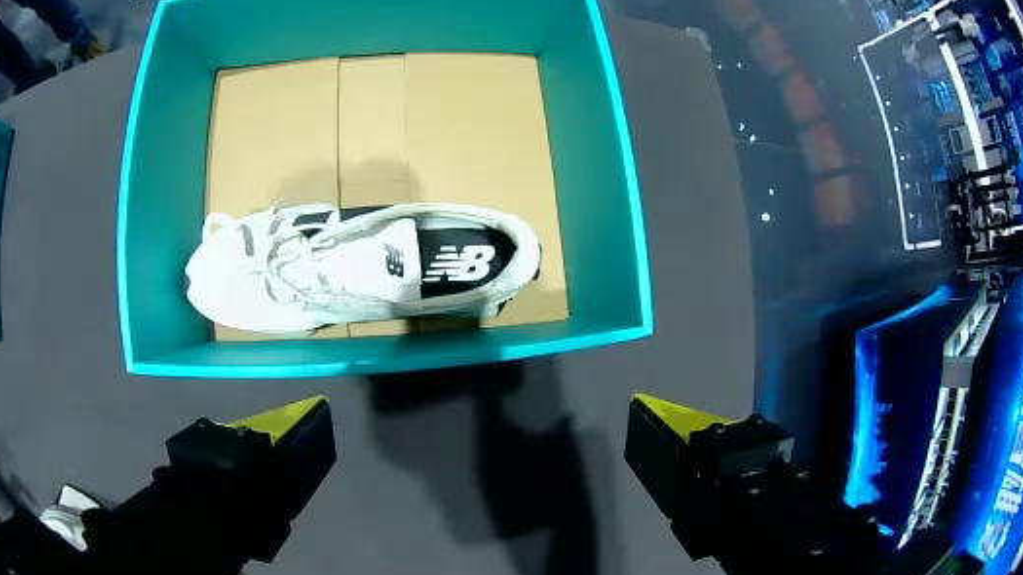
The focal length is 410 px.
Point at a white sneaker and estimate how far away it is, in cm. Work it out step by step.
Pixel: (283, 269)
Edges: (359, 211), (368, 319)
Span in pixels = √((368 - 359)² + (319 - 211)²) = 108 px
Real span ≈ 7.5 cm
Depth = focal length × real span / span in pixels = 410 × 7.5 / 108 = 28.5 cm
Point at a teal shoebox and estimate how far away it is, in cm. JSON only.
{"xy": [456, 6], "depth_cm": 31.9}
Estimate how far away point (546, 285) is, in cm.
40.0
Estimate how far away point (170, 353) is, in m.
0.244
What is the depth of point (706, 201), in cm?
45.3
